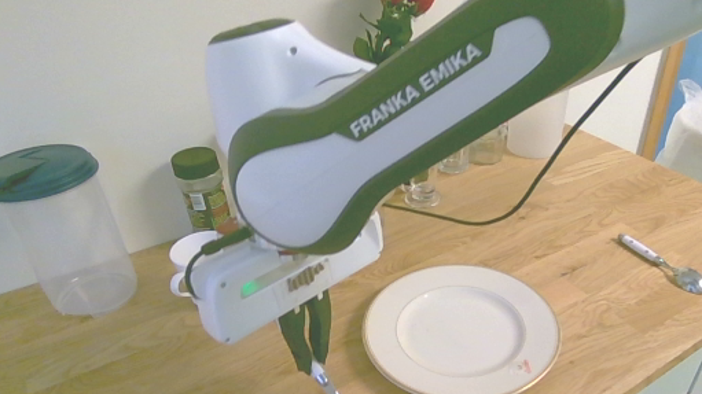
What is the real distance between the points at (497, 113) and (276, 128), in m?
0.129
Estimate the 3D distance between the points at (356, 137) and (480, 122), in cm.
6.9
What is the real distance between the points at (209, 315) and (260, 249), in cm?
7.1
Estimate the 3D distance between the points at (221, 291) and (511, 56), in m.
0.312
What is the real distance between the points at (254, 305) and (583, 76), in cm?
34.1
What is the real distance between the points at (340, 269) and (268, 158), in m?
0.245
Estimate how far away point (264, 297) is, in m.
0.493
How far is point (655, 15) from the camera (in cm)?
26.6
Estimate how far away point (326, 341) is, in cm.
58.7
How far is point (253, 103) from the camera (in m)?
0.401
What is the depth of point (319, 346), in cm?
58.2
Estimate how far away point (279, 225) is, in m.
0.332
